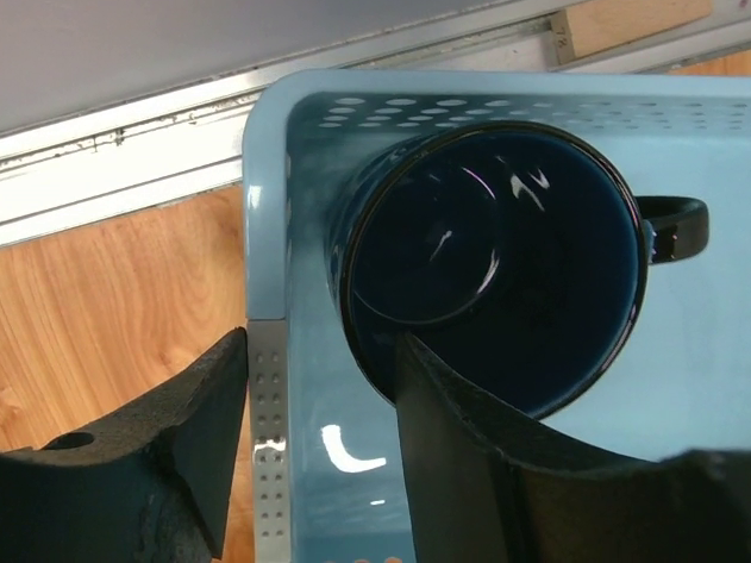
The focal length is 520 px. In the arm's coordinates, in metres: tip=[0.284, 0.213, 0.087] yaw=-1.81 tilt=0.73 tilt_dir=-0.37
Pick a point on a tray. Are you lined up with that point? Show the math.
Tray: at (711, 385)
Spot straight below the gripper: (301, 295)
Error right in the image ~ 0.206 m
Error up in the image ~ -0.048 m
Image right, in the arm's axes = (cos(yaw), sin(yaw)) = (cos(-1.81), sin(-1.81)) = (-0.237, -0.972)
Image up, in the arm's axes = (-sin(yaw), cos(yaw)) = (0.972, -0.237)
Move = error right * image right + error up * image up = 0.206 * (-0.237, -0.972) + (-0.048) * (0.972, -0.237) = (-0.095, -0.189) m
Target = tip + move = (0.284, 0.213) + (-0.095, -0.189) = (0.189, 0.024) m
Length of the move = sqrt((-0.095)**2 + (-0.189)**2) = 0.212 m
Lined up (within 0.02 m)? 0.212 >= 0.02, so no
